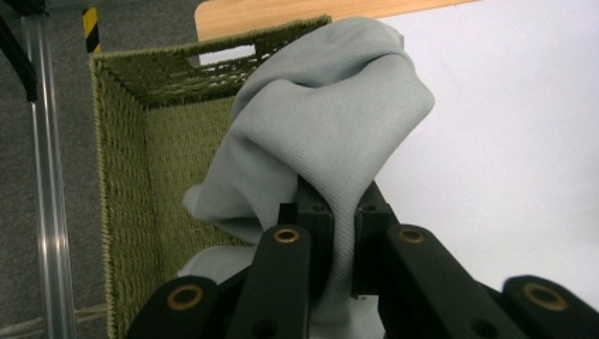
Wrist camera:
**Is the point at <575, 133> less than 40 inches from the camera? Reply YES or NO.**
YES

**How far is the point at <356, 273> to the point at <445, 149>?**
15.7 inches

**Which is the more faraway one, the point at <356, 273> or the point at <505, 189>?**
The point at <505, 189>

**What is the direct line distance between the point at <47, 113> and the point at <575, 133>?**
57.8 inches

